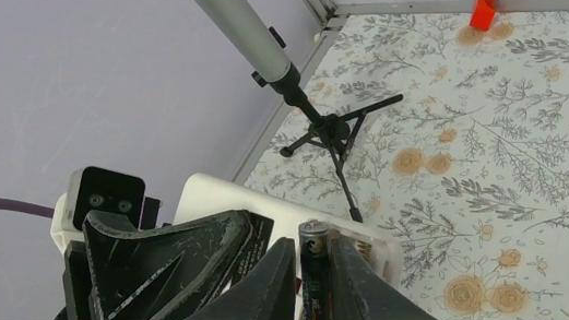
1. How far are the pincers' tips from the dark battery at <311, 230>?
1.6 centimetres
